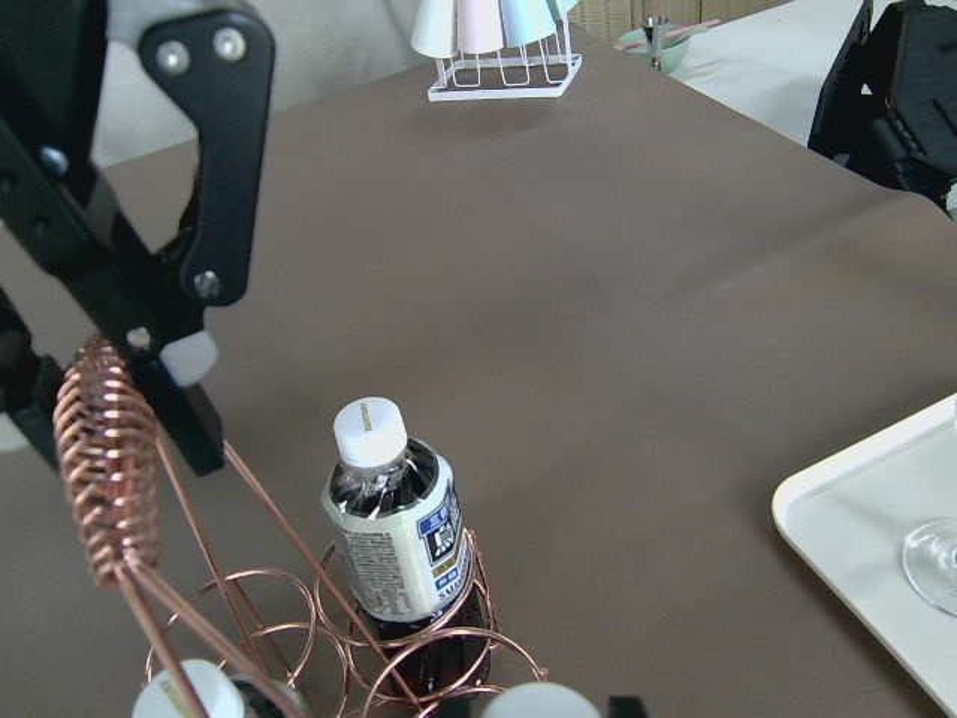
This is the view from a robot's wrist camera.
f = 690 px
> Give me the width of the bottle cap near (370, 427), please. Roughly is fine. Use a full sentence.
The true width of the bottle cap near (370, 427) is 30 millimeters.
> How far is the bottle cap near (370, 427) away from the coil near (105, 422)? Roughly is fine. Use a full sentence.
From the bottle cap near (370, 427) to the coil near (105, 422) it is 154 millimeters.
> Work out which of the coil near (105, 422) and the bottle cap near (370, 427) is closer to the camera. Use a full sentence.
Weighing the coil near (105, 422) against the bottle cap near (370, 427) for camera distance, the nearer is the coil.
